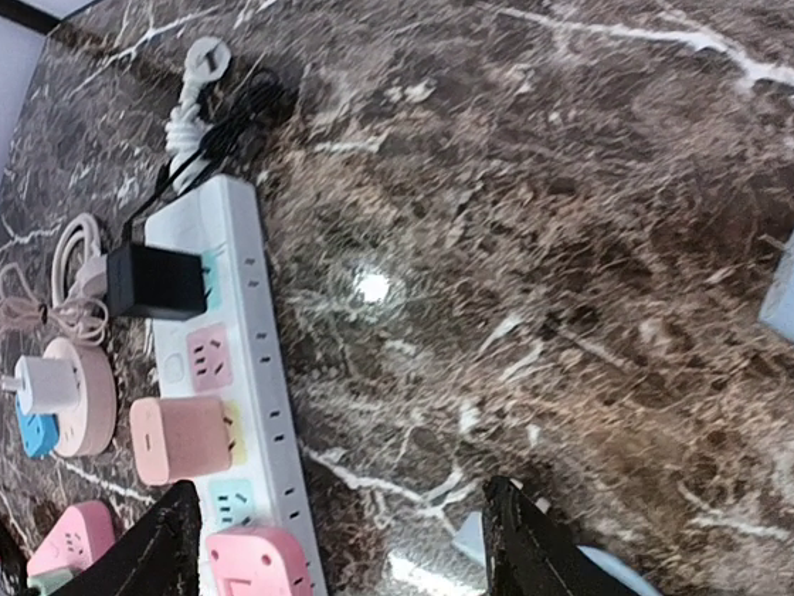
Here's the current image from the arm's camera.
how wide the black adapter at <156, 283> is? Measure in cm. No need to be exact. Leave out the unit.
4
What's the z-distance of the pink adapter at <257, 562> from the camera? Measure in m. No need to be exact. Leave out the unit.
0.20
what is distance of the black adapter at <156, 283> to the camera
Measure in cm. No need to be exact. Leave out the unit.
24
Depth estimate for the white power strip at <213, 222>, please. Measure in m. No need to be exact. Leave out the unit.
0.27
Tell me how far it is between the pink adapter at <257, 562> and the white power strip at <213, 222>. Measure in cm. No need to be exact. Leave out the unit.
18
